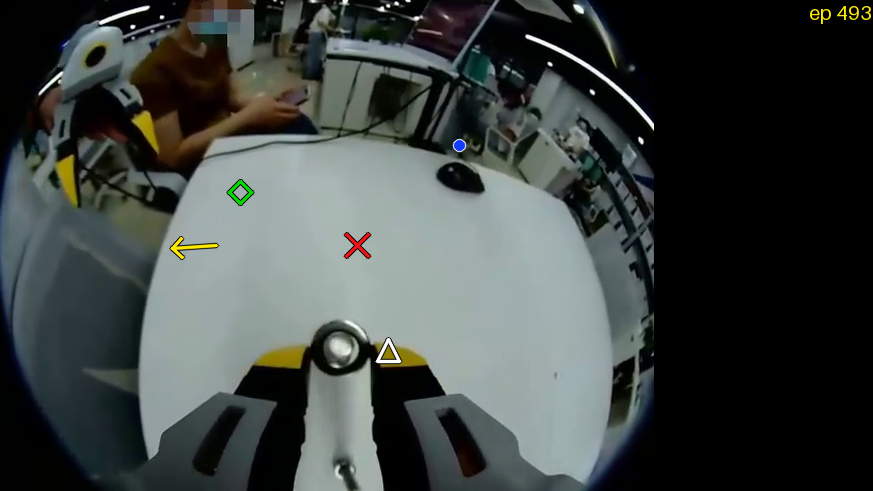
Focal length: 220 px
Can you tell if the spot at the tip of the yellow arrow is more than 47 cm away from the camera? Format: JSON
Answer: {"result": false}
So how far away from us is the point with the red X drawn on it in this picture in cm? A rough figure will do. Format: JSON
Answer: {"result_cm": 26}
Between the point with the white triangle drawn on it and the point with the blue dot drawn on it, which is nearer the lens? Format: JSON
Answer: {"result": "point with the white triangle drawn on it"}
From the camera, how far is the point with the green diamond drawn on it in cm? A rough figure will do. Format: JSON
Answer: {"result_cm": 29}
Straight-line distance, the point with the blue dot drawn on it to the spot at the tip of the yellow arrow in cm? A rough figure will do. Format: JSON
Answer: {"result_cm": 204}
